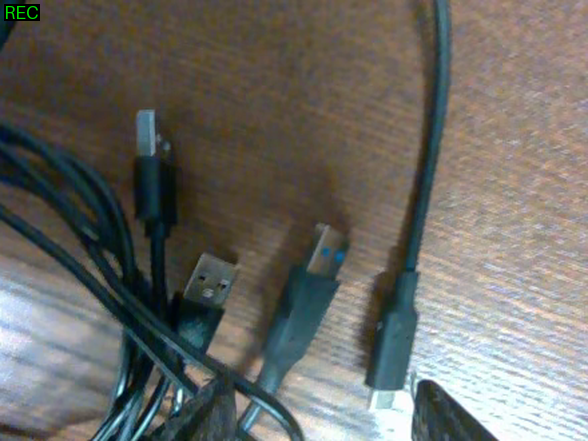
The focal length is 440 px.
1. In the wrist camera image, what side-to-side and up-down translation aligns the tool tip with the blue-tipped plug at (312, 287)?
left by 0.4 centimeters; up by 0.9 centimeters
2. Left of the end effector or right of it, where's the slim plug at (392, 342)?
right
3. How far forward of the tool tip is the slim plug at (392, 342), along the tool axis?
about 3.0 centimeters
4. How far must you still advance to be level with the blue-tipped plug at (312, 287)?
about 3.2 centimeters
